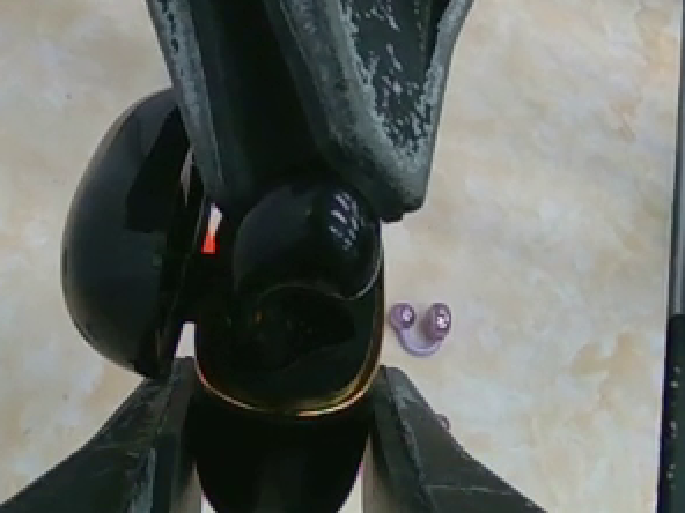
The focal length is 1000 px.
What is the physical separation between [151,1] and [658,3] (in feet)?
2.35

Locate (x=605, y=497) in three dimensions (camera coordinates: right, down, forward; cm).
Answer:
(12.1, 11.3, 47.3)

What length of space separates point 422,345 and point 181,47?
1.278 ft

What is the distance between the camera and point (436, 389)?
0.48 metres

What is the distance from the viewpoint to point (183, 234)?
0.12 meters

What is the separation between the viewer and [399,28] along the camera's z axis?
0.366 ft

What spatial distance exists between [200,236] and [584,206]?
1.638ft

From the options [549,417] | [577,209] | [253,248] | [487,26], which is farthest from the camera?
[487,26]

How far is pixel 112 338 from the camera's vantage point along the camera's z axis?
0.359 ft

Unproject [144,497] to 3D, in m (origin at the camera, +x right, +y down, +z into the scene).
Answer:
(-0.019, 0.023, 0.094)

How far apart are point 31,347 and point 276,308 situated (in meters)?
0.33

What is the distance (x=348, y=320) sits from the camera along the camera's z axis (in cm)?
11.1

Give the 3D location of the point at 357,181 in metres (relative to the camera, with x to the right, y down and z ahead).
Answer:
(0.001, -0.008, 0.102)

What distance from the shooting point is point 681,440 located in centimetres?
50.7

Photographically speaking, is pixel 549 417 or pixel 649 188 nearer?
pixel 549 417

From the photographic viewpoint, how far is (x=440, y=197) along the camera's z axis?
55.7 cm

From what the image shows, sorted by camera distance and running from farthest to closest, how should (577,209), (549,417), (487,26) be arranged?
(487,26) → (577,209) → (549,417)

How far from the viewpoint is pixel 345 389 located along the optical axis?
0.380ft

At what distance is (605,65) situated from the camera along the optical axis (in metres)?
0.69

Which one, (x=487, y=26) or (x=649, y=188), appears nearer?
(x=649, y=188)

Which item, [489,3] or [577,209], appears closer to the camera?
[577,209]

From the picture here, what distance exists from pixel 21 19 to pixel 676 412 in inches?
15.71

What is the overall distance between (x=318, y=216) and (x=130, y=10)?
0.49 meters
